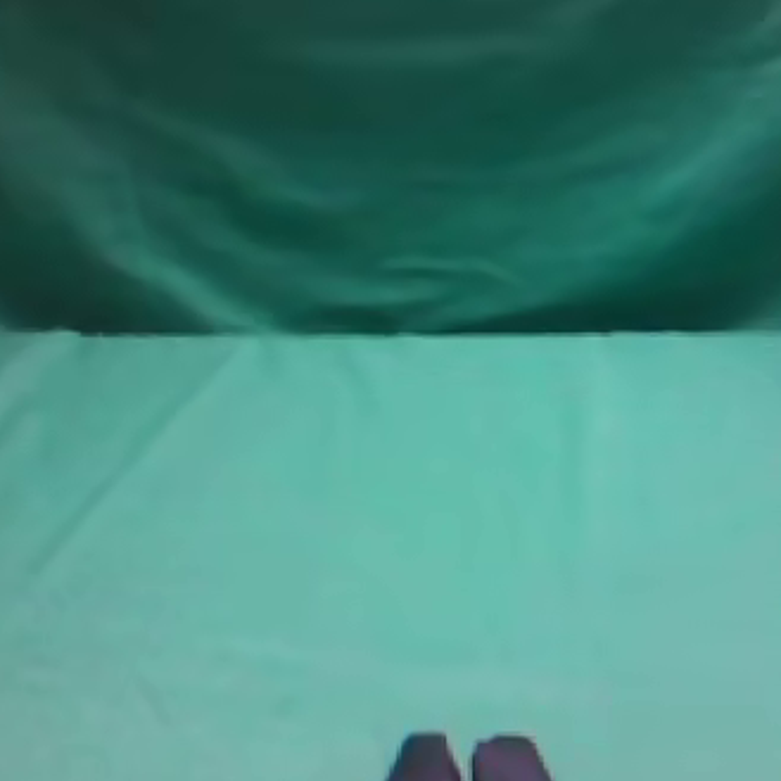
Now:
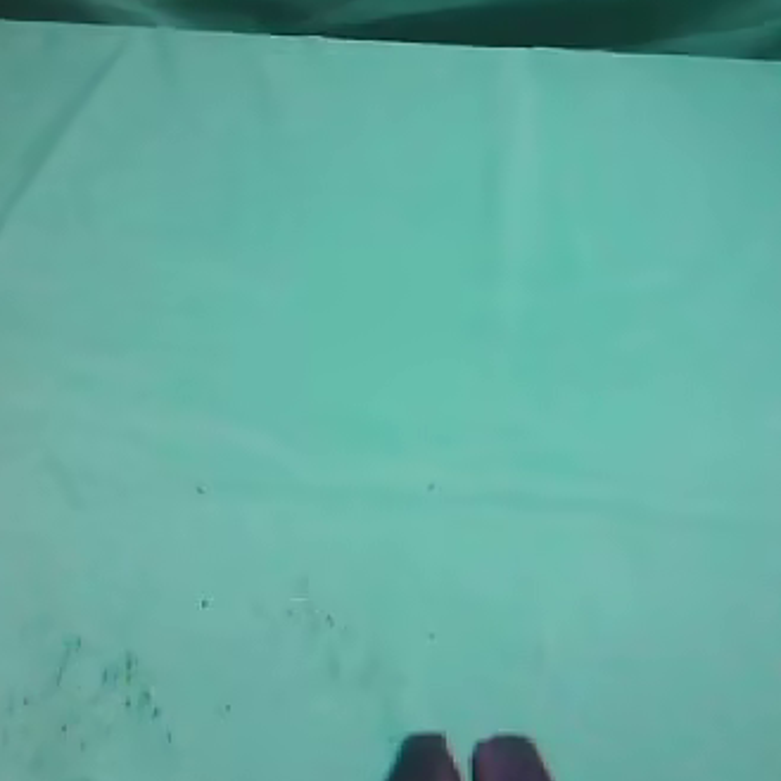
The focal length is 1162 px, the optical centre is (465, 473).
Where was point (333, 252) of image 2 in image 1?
[422, 498]
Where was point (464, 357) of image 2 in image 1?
[553, 581]
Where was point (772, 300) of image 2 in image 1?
out of view
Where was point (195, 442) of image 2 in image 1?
[282, 663]
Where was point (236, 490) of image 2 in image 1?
[321, 705]
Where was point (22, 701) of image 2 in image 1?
out of view
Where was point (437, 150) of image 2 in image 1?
[522, 414]
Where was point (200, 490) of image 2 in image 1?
[285, 706]
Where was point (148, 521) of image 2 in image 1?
[230, 736]
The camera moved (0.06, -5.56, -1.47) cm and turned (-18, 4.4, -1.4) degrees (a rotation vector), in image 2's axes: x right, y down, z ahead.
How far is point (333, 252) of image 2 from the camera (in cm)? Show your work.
Match in image 1: (422, 498)
Lens distortion: small
With the camera's turn undone = (422, 498) rotated by (18, -4.4, 1.4) degrees = (332, 119)
Parallax in y = 119 - 252 = -133 px
Pixels from centre = 119 - 473 = -354 px
Depth = (focal length * move down - pixels from centre * move ahead) / parallax = (1162 * (-5.56) - (-354) * (-1.47)) / (-133) = (-6460.72 - 520.38) / (-133) = -6981.1 / (-133) = 52.5 cm
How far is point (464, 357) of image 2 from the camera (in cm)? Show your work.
Match in image 1: (553, 581)
Lens distortion: small
With the camera's turn undone = (553, 581) rotated by (18, -4.4, 1.4) degrees = (466, 212)
Parallax in y = 212 - 357 = -145 px
Pixels from centre = 212 - 473 = -261 px
Depth = (focal length * move down - pixels from centre * move ahead) / parallax = (1162 * (-5.56) - (-261) * (-1.47)) / (-145) = (-6460.72 - 383.67) / (-145) = -6844.39 / (-145) = 47.2 cm
